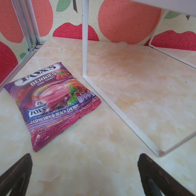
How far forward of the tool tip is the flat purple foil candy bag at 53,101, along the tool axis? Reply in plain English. Looking down the gripper's axis, the fingertips are behind the flat purple foil candy bag at 53,101 by 9.6 centimetres.
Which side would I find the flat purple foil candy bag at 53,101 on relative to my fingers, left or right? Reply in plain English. Relative to my fingers, the flat purple foil candy bag at 53,101 is on my left.
